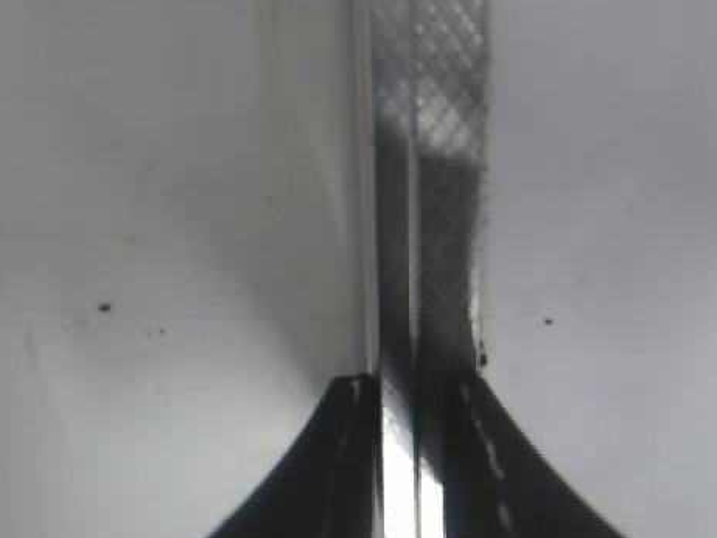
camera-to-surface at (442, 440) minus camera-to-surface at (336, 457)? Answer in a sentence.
The surface at (442, 440) is 2.5 cm farther back.
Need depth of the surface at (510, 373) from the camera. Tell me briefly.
12.9 cm from the camera.
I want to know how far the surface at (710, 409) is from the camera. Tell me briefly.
Estimated at 13.8 cm.
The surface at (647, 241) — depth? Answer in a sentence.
I'd estimate 12.3 cm.
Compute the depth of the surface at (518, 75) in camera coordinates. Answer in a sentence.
It's roughly 11.0 cm from the lens.
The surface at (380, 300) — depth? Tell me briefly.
Approximately 12.0 cm.
